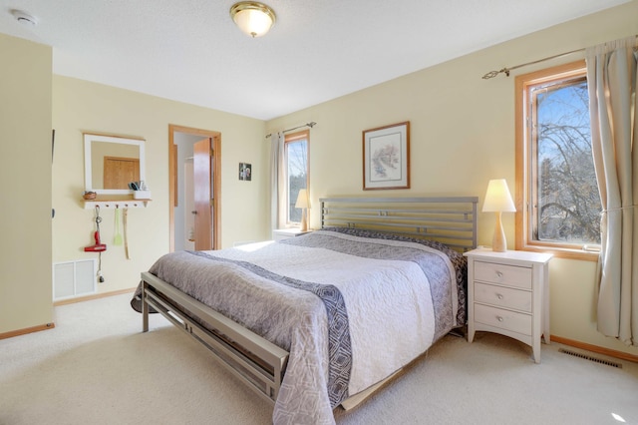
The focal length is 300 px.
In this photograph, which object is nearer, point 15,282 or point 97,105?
point 15,282

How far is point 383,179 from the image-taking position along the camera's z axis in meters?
3.59

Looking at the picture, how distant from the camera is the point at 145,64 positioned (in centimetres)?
307

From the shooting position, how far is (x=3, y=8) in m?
2.22

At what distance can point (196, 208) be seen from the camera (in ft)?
17.1

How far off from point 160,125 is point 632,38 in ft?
15.3

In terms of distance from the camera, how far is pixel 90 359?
7.28 ft

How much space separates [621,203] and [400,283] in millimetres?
1623

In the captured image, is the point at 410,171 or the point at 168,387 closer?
the point at 168,387

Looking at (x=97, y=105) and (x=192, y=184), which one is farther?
(x=192, y=184)

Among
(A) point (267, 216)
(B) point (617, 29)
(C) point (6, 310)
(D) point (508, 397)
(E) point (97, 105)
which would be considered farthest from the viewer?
(A) point (267, 216)

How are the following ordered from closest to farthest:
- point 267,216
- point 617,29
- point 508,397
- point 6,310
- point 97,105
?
point 508,397
point 617,29
point 6,310
point 97,105
point 267,216

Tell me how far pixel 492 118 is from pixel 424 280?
1.68 meters

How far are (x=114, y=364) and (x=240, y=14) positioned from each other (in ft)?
8.63

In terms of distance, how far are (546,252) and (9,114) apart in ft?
15.1

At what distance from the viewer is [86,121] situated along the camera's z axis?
138 inches

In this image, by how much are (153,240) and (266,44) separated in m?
2.90

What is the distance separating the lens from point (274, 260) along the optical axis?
240cm

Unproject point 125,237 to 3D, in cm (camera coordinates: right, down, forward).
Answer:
(-243, 32, 382)

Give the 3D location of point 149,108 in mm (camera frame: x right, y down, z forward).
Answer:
(-2206, -1352, 3955)

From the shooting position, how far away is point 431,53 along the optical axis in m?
2.87

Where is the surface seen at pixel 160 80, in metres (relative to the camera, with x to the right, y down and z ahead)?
(-1.80, -1.51, 3.48)

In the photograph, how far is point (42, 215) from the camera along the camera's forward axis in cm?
274
